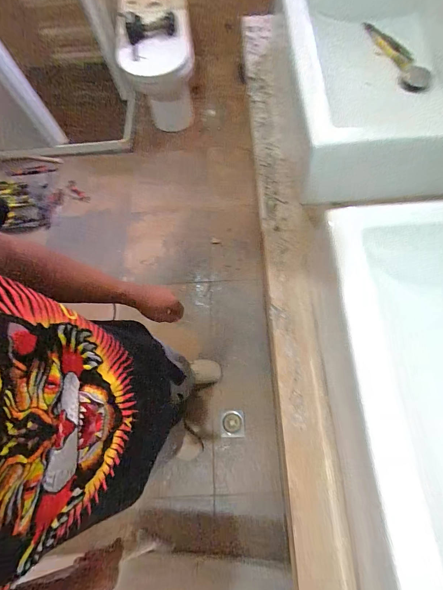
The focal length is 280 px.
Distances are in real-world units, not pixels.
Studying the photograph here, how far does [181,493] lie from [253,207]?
147.0cm

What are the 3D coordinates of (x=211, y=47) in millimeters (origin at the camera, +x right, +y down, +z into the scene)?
(-45, -1202, 1324)

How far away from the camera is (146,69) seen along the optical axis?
59.65 inches

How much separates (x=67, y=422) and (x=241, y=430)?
1.076 m

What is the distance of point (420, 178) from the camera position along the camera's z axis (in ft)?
1.993

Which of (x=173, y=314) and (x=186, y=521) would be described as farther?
(x=186, y=521)

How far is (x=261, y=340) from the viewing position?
4.267 ft

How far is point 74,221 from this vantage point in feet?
5.562

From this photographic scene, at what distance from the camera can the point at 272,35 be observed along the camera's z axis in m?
0.813

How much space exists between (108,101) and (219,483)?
2.408 metres

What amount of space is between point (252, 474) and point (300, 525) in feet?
2.824

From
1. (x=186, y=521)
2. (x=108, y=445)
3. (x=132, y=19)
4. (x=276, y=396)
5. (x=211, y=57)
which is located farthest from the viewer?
(x=132, y=19)

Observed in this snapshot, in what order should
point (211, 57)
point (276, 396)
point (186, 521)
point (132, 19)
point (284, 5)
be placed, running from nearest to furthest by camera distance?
point (276, 396)
point (284, 5)
point (186, 521)
point (211, 57)
point (132, 19)

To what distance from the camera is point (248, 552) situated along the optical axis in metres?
1.042

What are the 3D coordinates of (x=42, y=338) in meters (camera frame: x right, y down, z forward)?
(-0.155, 0.037, 0.246)

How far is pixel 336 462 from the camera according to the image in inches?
16.88

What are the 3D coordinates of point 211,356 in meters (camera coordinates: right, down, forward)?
(-0.042, 0.284, 1.275)

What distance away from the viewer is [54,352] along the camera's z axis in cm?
25.8

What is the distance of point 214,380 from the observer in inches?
48.98

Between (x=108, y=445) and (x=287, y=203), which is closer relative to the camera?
(x=108, y=445)

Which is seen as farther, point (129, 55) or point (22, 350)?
point (129, 55)

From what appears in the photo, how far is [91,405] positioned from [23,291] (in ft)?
0.445

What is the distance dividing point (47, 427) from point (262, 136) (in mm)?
706
